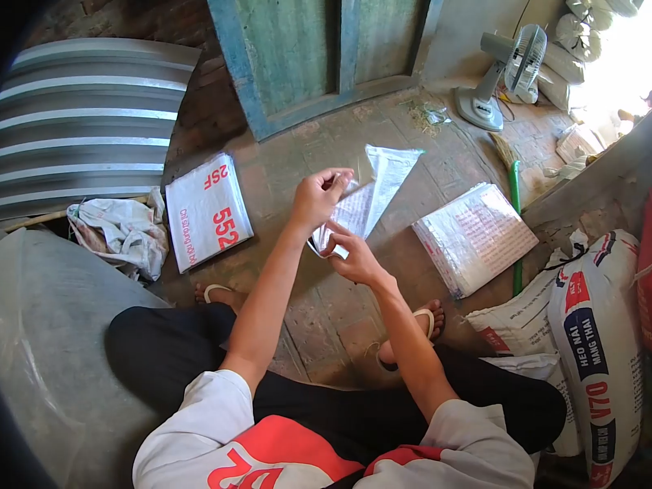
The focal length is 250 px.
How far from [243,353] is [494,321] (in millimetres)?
556

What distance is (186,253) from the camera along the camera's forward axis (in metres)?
0.721

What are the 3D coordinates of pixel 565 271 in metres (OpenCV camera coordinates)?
(0.556, 0.066, 0.379)

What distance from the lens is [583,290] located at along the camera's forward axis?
275mm

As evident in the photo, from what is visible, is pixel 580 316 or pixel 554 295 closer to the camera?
pixel 580 316

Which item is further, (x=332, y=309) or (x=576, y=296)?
(x=332, y=309)

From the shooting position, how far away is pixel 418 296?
69.9cm

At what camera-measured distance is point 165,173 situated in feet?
2.805

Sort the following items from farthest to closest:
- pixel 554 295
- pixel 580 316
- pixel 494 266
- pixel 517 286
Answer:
pixel 517 286, pixel 494 266, pixel 554 295, pixel 580 316

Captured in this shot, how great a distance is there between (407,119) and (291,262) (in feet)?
2.745

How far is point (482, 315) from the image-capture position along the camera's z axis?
0.526 m

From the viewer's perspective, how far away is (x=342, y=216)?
61.1cm

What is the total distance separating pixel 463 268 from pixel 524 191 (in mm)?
520

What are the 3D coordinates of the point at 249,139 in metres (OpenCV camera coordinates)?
(-0.316, -0.420, 0.916)

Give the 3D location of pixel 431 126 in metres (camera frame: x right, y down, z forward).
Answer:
(0.417, -0.481, 0.870)

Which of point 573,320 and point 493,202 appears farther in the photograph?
point 493,202

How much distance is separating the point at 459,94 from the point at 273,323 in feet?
3.869

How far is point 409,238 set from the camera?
29.66 inches

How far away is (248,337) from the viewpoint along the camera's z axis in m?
0.344

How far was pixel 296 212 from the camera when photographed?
381mm

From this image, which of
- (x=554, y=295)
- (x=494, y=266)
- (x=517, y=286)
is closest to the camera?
(x=554, y=295)

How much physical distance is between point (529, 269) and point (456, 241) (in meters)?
0.378

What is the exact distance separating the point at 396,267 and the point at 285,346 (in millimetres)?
407
